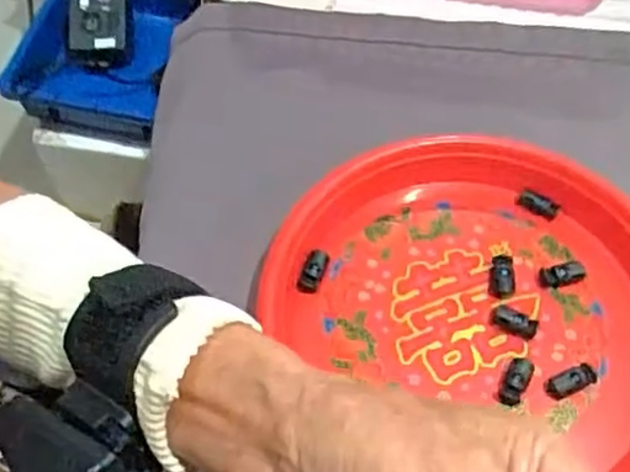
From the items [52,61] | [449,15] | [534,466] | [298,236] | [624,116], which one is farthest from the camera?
[52,61]

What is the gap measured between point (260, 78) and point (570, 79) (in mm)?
234

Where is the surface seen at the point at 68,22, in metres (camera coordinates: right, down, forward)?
(-0.320, -0.276, 0.959)

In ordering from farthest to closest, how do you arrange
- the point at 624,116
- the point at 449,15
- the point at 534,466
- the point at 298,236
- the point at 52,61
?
the point at 52,61 > the point at 449,15 > the point at 624,116 > the point at 298,236 > the point at 534,466

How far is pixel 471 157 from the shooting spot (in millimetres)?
502

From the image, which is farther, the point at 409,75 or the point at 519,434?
the point at 409,75

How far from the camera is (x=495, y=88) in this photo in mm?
564

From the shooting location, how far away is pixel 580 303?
457 mm

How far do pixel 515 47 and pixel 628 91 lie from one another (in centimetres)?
9.1

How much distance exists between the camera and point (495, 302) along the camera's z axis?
1.498ft

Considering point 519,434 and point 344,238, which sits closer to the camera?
point 519,434

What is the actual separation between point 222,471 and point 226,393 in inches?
1.00

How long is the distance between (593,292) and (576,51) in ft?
0.694

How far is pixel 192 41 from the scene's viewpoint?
0.571 m

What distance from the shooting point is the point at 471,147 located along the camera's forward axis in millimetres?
499

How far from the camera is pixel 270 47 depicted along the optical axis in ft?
1.893

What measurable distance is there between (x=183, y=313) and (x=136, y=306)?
0.016m

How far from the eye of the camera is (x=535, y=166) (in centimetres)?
49.3

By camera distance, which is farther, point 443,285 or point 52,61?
point 52,61

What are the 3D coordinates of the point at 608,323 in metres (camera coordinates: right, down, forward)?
(0.183, 0.055, 0.453)

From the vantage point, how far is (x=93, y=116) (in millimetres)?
897

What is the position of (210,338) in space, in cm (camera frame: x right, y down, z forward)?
(-3.5, 3.4, 24.1)

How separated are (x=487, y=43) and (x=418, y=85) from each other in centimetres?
7.0
